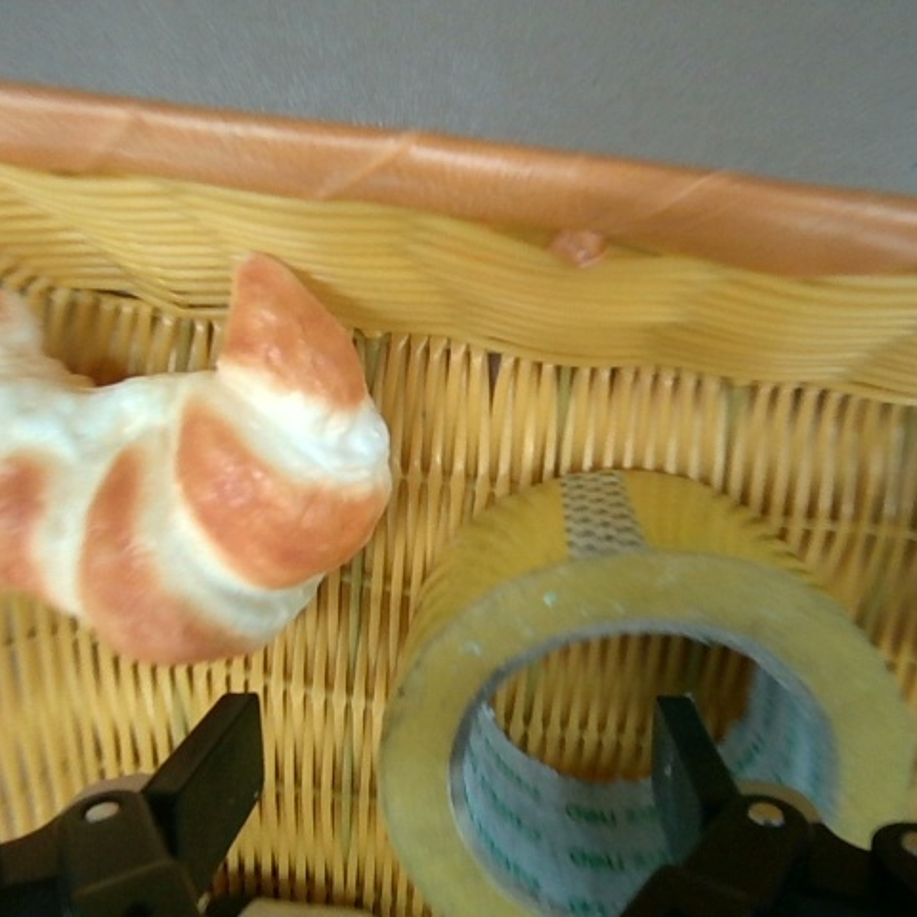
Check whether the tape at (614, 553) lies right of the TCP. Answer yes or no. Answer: yes
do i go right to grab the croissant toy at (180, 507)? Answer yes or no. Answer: no
